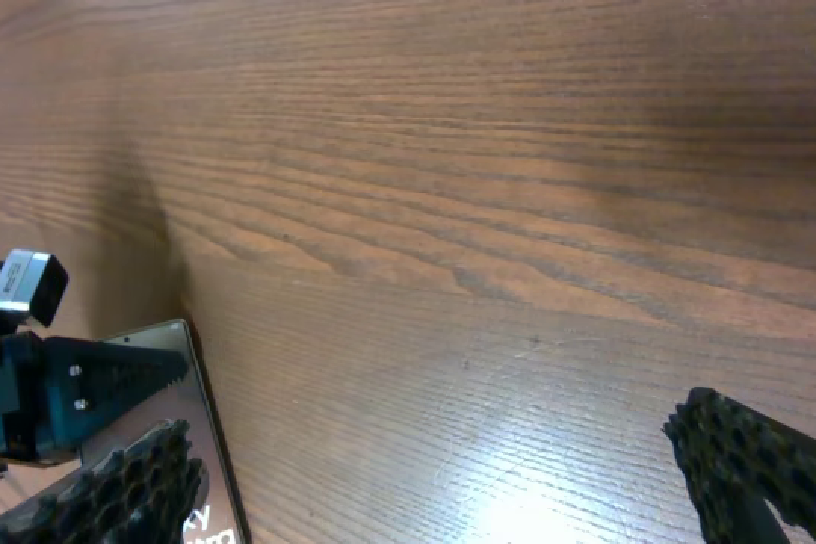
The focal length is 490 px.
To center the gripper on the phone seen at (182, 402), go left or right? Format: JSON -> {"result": "left"}
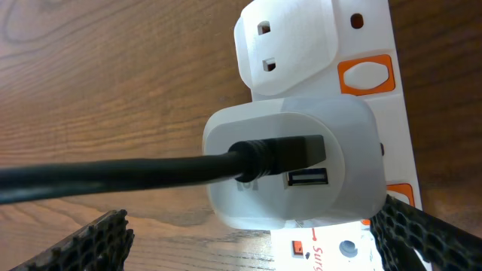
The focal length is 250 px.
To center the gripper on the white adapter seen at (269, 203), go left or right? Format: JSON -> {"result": "right"}
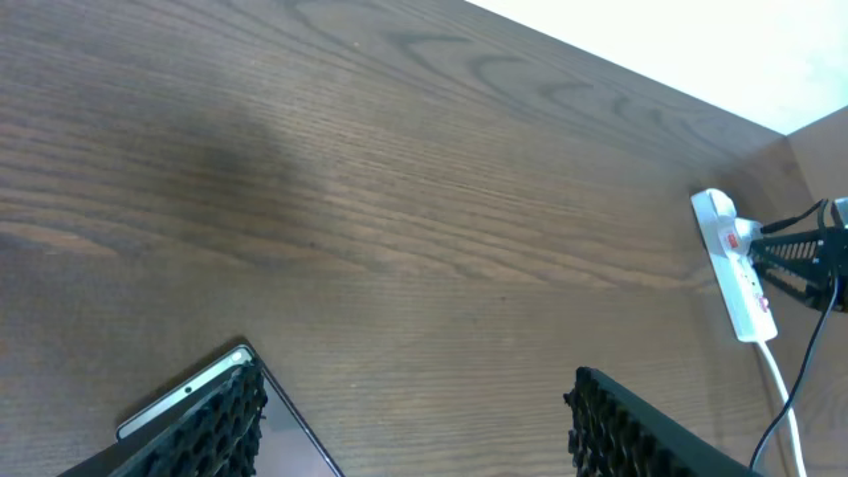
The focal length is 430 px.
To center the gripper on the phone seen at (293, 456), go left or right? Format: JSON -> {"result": "left"}
